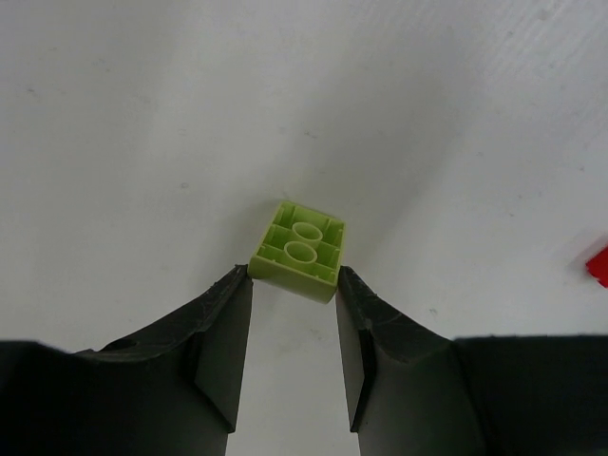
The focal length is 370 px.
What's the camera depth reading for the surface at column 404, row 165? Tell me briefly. It's about 6.1 in away.
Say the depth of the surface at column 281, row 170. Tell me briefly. 6.3 in or so.
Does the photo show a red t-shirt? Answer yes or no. No
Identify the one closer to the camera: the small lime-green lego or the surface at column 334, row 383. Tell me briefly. The small lime-green lego is closer to the camera.
